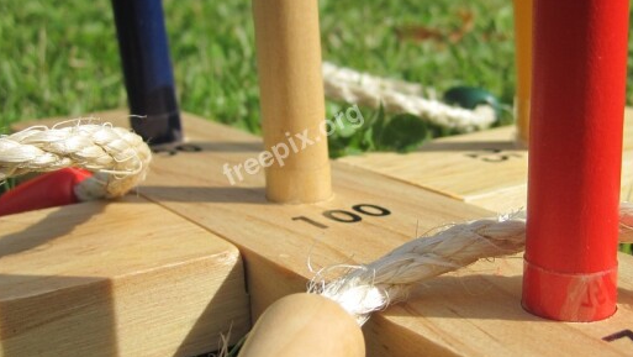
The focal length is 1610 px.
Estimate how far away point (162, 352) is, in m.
0.514
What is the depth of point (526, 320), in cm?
46.3
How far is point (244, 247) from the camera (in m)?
0.523
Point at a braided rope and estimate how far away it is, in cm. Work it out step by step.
Location: (401, 99)
Edge pixels: (322, 75), (495, 122)
Span in the image = √((495 − 322)² + (122 − 75)²) = 179 px
True span ≈ 8.0 cm
Depth = focal length × true span / span in the image = 1610 × 8.0 / 179 = 72.0 cm
